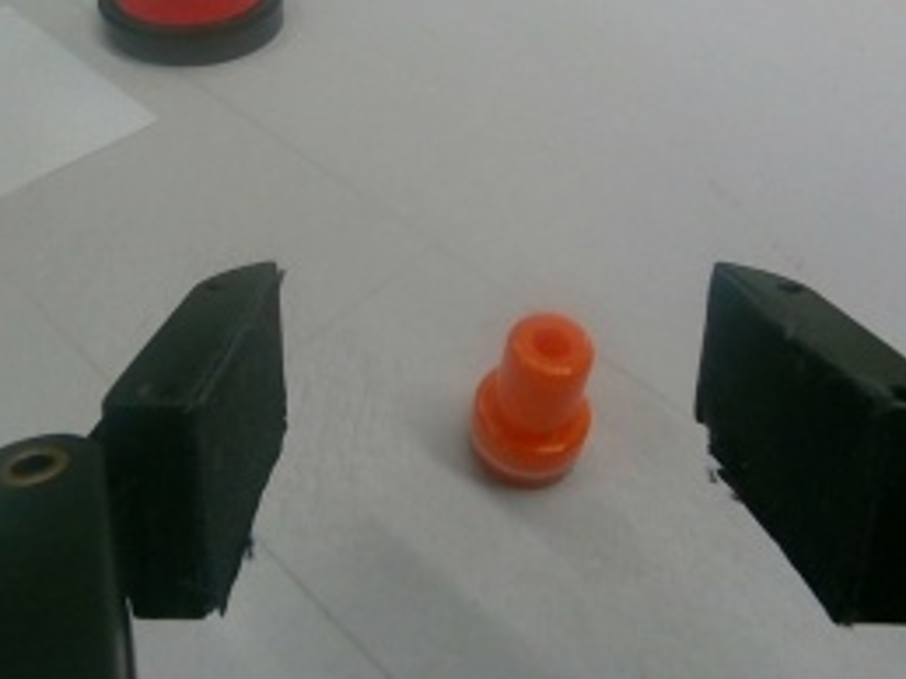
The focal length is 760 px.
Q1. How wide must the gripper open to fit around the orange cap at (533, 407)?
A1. ~2.4 centimetres

